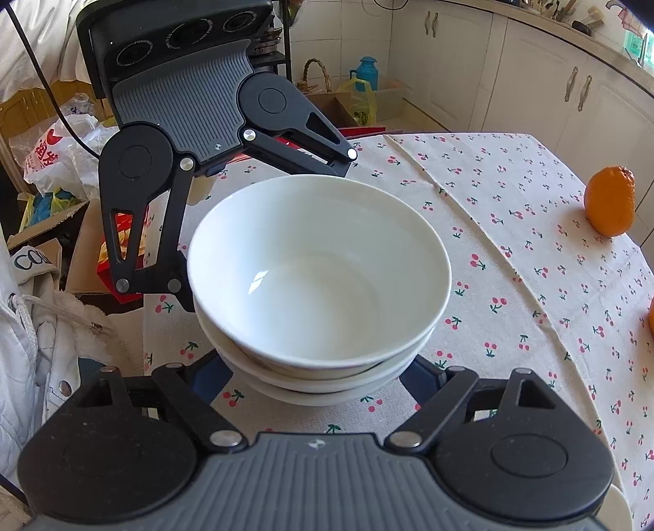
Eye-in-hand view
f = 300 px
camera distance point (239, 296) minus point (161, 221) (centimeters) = -13
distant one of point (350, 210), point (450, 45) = point (450, 45)
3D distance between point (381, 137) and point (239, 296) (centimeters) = 31
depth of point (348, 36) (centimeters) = 134
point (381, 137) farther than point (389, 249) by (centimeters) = 21
